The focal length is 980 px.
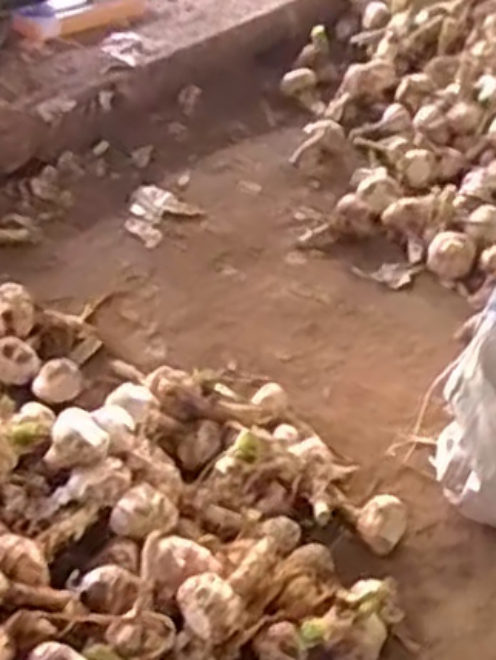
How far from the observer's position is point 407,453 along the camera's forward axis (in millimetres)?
1058

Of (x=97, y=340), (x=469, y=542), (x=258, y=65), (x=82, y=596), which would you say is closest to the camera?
(x=82, y=596)

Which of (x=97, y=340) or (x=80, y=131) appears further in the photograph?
(x=80, y=131)

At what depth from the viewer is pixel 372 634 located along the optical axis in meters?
0.84

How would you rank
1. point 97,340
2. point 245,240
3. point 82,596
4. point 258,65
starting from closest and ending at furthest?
point 82,596
point 97,340
point 245,240
point 258,65

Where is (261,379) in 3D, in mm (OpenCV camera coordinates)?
(15, 57, 1125)

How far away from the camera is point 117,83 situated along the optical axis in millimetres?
1407

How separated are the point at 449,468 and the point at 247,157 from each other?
647 mm

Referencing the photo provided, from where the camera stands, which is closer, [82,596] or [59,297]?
[82,596]

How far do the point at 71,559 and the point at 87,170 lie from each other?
0.67 meters

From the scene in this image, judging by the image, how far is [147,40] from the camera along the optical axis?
150.1 cm

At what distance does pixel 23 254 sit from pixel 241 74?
0.56 meters

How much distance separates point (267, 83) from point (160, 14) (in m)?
0.21

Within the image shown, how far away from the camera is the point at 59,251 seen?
4.088 ft

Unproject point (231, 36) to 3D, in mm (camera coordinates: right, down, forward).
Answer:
(-25, -463, 1544)

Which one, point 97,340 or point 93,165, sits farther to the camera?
point 93,165

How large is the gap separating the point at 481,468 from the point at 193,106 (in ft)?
2.73

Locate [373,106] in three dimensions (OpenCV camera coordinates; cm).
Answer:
(19.6, -34.8, 152.1)

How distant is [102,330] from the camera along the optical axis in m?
1.15

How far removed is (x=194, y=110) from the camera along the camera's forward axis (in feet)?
5.01

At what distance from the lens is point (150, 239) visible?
1.28 m

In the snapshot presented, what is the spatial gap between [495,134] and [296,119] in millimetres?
298

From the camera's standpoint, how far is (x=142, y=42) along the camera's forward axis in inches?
58.67
